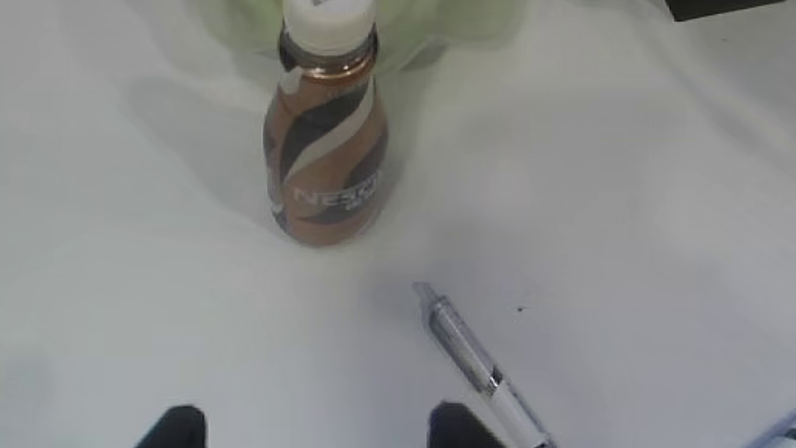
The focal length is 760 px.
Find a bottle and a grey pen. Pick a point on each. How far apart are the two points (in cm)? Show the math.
Bottle: pixel (326, 121), depth ≈ 30.0 cm
Grey pen: pixel (444, 322), depth ≈ 37.5 cm
Difference in the image plane ≈ 10.5 cm
Depth difference = 37.5 − 30.0 = 7.5 cm
Straight-line distance = √(difference in the image plane² + depth difference²) = √(10.5² + 7.5²) = 12.9 cm
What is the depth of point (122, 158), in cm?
42.2
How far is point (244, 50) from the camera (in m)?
0.41
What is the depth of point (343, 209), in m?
0.35
